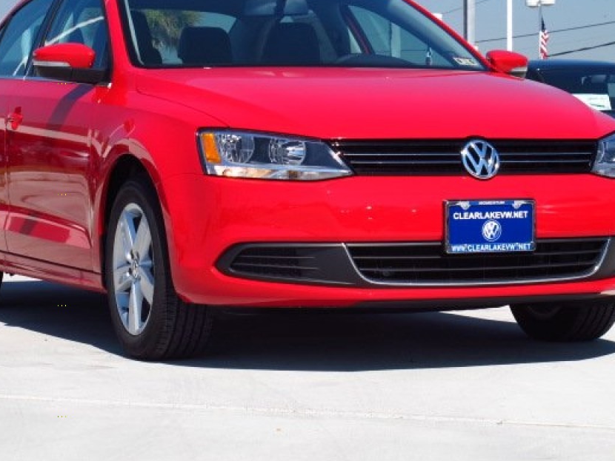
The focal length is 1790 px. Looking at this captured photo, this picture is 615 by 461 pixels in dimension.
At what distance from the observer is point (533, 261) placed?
6803 millimetres

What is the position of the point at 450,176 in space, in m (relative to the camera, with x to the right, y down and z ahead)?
(0.52, -0.20, 6.55)

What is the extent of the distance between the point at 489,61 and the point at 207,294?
231 centimetres

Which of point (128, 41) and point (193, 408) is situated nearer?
point (193, 408)

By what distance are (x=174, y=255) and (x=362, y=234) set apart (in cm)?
73

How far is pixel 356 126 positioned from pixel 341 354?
1.16m

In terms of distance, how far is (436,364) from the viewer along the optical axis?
6.95m

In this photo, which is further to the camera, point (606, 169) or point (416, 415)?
point (606, 169)

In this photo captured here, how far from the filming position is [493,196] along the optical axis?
6597mm

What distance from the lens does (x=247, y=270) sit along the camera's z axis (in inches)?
259

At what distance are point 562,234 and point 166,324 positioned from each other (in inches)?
60.6

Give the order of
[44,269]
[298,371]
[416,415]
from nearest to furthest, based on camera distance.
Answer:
[416,415] → [298,371] → [44,269]

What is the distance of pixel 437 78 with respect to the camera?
7420 mm

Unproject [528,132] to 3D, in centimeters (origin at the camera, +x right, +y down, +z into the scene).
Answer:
(83, -37, 676)

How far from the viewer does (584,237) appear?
6844 mm

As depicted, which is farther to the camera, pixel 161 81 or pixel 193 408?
pixel 161 81

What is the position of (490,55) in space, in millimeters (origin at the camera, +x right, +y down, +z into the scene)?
(847, -811, 8270)

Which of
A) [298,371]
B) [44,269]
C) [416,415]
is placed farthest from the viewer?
[44,269]

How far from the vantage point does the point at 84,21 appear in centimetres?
812

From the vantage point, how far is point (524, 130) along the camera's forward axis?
22.2 ft

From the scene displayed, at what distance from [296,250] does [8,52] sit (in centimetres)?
314

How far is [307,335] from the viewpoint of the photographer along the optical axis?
7965mm

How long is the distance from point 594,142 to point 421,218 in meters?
0.89
